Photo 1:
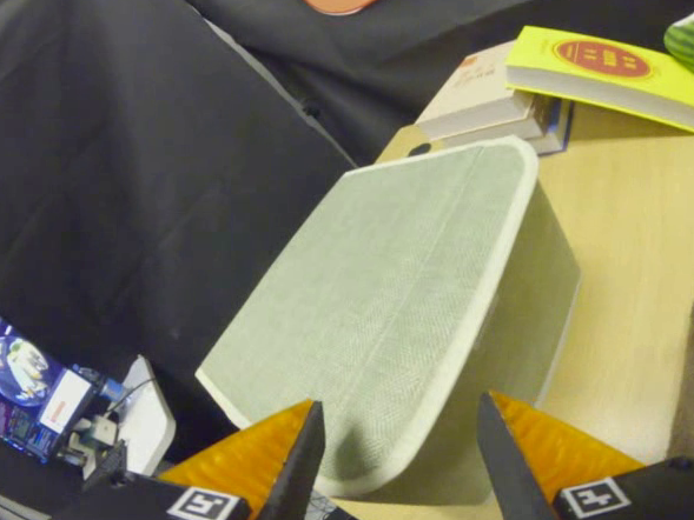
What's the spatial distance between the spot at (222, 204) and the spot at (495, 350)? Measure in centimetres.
approximately 106.2 centimeters

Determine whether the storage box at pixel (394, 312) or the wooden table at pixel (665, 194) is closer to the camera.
the storage box

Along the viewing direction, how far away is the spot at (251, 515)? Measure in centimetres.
approximately 7.0 centimeters

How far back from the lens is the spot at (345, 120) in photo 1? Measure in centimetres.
approximately 108.4 centimeters

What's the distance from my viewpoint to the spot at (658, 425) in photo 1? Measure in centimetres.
approximately 16.7 centimeters

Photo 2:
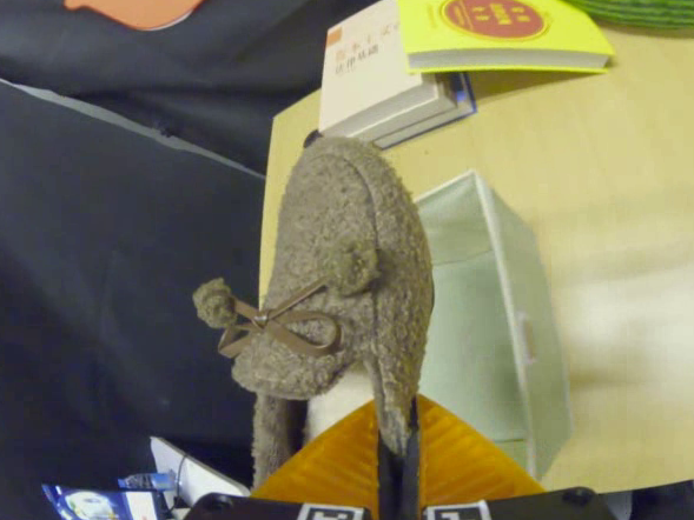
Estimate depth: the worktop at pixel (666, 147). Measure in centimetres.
approximately 29.9 centimeters

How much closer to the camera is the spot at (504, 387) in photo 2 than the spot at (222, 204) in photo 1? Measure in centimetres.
74.3 centimeters

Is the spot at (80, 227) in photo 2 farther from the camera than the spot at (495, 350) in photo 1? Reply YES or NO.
YES

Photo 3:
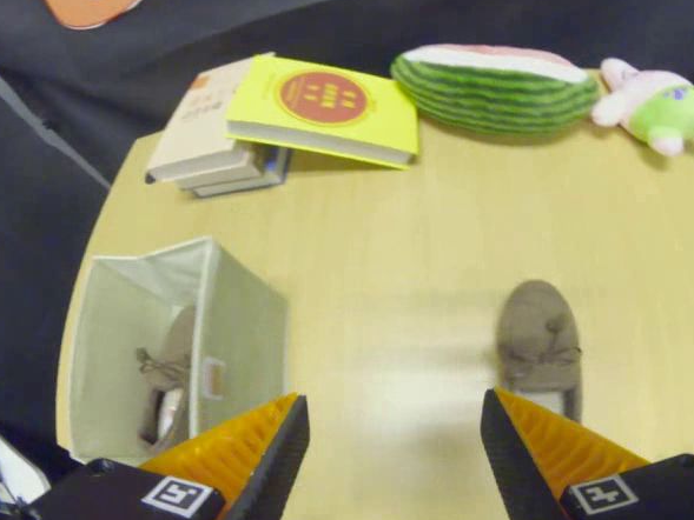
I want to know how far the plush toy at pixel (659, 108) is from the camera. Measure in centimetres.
approximately 35.4 centimeters

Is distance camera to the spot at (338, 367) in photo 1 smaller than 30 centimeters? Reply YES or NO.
YES

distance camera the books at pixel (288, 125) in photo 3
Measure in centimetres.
approximately 47.7 centimeters

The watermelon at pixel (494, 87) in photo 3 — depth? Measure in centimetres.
approximately 41.0 centimeters

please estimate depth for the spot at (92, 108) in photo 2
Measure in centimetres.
approximately 82.1 centimeters

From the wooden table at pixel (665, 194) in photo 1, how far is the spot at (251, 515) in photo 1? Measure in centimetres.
approximately 43.7 centimeters

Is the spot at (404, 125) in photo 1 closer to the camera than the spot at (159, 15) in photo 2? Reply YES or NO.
NO

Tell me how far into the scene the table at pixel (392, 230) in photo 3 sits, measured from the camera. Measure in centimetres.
approximately 49.3 centimeters

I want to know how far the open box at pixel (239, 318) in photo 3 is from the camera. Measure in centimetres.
approximately 36.5 centimeters

